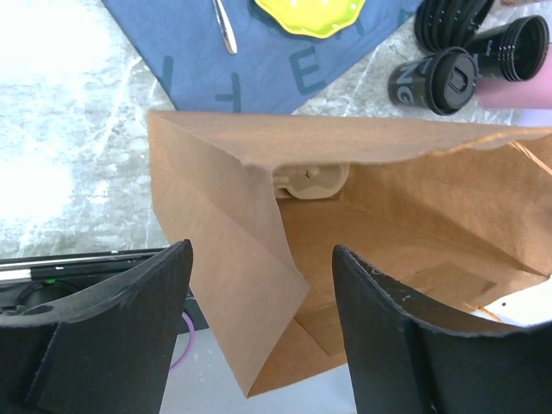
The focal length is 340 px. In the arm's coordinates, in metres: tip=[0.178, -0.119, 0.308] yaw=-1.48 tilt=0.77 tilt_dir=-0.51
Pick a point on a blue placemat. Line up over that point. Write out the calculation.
Blue placemat: at (279, 69)
Where the gripper would land: (204, 205)
Offset right in the picture ≈ 0.166 m
Offset up in the picture ≈ 0.115 m
Picture right, in the arm's axes = (cos(yaw), sin(yaw)) = (cos(-1.48), sin(-1.48)) = (0.091, -0.996)
Picture up, in the arm's axes = (-sin(yaw), cos(yaw)) = (0.996, 0.091)
Move = offset right × picture right + offset up × picture up = 0.166 × (0.091, -0.996) + 0.115 × (0.996, 0.091) = (0.130, -0.155) m
Goal = tip + move = (0.178, -0.119) + (0.130, -0.155) = (0.308, -0.274) m
Length of the move = √(0.130² + (-0.155)²) = 0.202 m
Lined up before moving (within 0.02 m)? 0.202 ≥ 0.02, so no
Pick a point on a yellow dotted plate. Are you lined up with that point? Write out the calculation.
Yellow dotted plate: at (319, 19)
Where the gripper would land: (204, 205)
Offset right in the picture ≈ 0.220 m
Offset up in the picture ≈ 0.179 m
Picture right, in the arm's axes = (cos(yaw), sin(yaw)) = (cos(-1.48), sin(-1.48)) = (0.091, -0.996)
Picture up, in the arm's axes = (-sin(yaw), cos(yaw)) = (0.996, 0.091)
Move = offset right × picture right + offset up × picture up = 0.220 × (0.091, -0.996) + 0.179 × (0.996, 0.091) = (0.198, -0.203) m
Goal = tip + move = (0.178, -0.119) + (0.198, -0.203) = (0.376, -0.322) m
Length of the move = √(0.198² + (-0.203)²) = 0.284 m
Lined up (within 0.02 m)? 0.284 ≥ 0.02, so no
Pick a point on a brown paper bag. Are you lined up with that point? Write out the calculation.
Brown paper bag: at (451, 220)
Where the gripper would land: (204, 205)
Offset right in the picture ≈ 0.235 m
Offset up in the picture ≈ -0.039 m
Picture right, in the arm's axes = (cos(yaw), sin(yaw)) = (cos(-1.48), sin(-1.48)) = (0.091, -0.996)
Picture up, in the arm's axes = (-sin(yaw), cos(yaw)) = (0.996, 0.091)
Move = offset right × picture right + offset up × picture up = 0.235 × (0.091, -0.996) + (-0.039) × (0.996, 0.091) = (-0.017, -0.238) m
Goal = tip + move = (0.178, -0.119) + (-0.017, -0.238) = (0.161, -0.357) m
Length of the move = √((-0.017)² + (-0.238)²) = 0.239 m
Lined up (within 0.02 m)? 0.239 ≥ 0.02, so no
